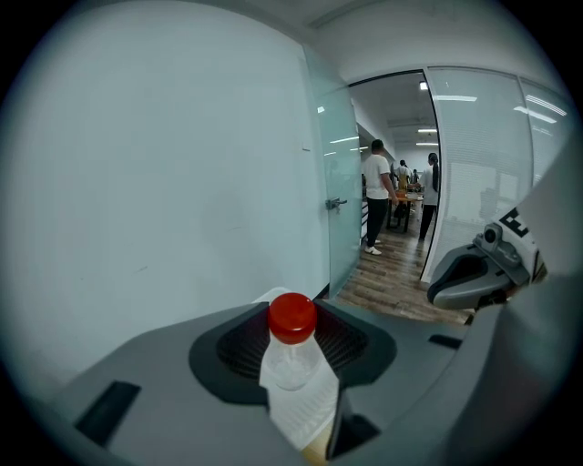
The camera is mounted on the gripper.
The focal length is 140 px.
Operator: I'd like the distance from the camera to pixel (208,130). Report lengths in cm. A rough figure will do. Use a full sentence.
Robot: The range from the camera to pixel (208,130) is 45 cm.
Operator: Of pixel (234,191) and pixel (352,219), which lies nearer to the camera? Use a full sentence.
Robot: Of pixel (352,219) and pixel (234,191), the one nearer the lens is pixel (234,191).
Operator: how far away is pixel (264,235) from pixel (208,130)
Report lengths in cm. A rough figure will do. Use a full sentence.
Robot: Between pixel (208,130) and pixel (264,235), the distance is 59 cm.
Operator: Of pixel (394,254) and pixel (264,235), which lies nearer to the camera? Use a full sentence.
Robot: Depth-wise, of pixel (394,254) and pixel (264,235), the nearer is pixel (264,235).
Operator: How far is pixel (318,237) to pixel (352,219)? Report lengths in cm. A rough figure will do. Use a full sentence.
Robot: A straight line from pixel (318,237) to pixel (352,219) would be 52 cm long.
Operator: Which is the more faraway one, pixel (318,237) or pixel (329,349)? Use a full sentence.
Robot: Given pixel (318,237) and pixel (329,349), the farther one from the lens is pixel (318,237).
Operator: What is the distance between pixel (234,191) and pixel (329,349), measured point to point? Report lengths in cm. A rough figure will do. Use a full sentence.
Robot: As the crow flies, pixel (234,191) to pixel (329,349) is 66 cm.
